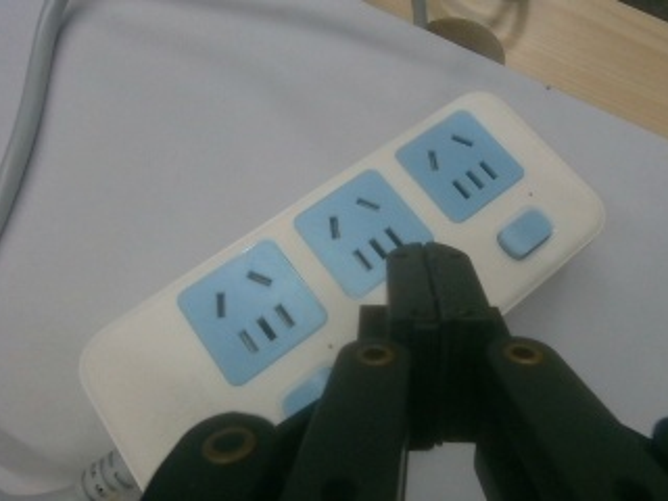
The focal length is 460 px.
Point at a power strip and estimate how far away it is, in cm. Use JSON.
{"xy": [226, 347], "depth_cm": 13.2}
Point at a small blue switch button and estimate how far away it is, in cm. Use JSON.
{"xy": [527, 232], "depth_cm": 14.9}
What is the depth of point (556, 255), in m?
0.149
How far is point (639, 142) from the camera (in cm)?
20.2
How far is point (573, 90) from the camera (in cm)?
23.7
